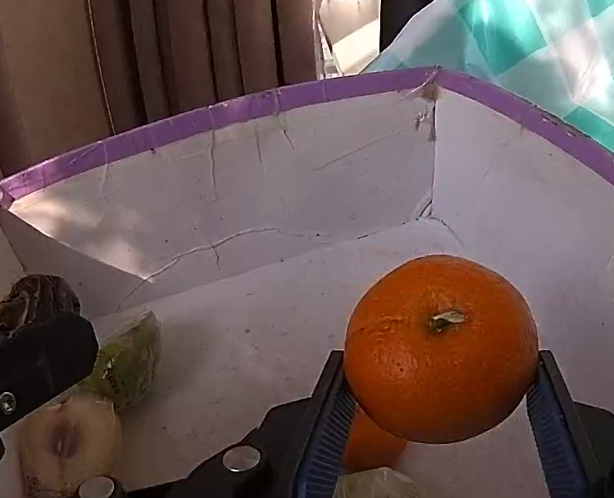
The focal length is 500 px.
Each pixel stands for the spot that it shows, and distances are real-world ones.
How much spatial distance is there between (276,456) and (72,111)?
0.715 m

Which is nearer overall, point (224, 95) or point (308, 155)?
point (308, 155)

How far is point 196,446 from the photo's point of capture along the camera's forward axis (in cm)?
24.6

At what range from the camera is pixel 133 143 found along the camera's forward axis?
0.280m

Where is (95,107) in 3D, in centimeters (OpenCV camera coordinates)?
(-36.3, -22.4, 75.7)

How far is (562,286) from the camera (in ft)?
0.786

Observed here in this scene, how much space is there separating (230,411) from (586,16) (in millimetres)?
379

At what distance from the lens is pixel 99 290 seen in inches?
12.70

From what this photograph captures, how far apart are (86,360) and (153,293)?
0.211 meters

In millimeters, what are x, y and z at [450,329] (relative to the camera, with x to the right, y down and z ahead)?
(29, 16, 97)

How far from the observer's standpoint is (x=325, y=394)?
100 mm

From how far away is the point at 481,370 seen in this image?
0.306ft

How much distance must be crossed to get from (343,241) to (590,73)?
240 mm

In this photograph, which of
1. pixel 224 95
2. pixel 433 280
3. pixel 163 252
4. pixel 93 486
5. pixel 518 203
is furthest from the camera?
pixel 224 95

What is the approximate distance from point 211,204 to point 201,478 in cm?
25.3

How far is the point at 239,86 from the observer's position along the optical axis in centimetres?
79.4

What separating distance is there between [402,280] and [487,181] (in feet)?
0.675

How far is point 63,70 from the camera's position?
0.626 meters

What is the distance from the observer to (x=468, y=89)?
27.4cm

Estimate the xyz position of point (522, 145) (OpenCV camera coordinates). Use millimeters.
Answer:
(116, -57, 248)

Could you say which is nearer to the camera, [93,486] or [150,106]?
[93,486]

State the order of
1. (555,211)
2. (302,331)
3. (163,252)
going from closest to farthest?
(555,211), (302,331), (163,252)
